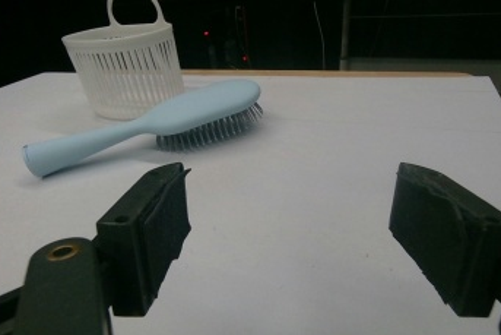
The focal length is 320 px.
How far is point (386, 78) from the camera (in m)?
0.422
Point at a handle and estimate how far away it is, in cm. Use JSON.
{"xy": [54, 154], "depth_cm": 27.8}
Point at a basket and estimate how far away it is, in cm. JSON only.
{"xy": [123, 54], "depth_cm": 33.7}
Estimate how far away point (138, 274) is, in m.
0.069
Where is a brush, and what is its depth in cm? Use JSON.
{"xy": [206, 114], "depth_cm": 28.5}
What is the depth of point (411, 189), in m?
0.090
